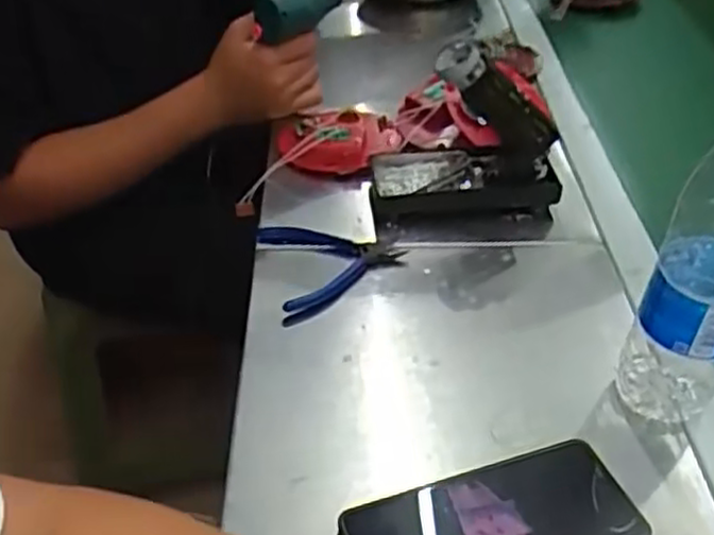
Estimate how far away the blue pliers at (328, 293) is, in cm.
63.5
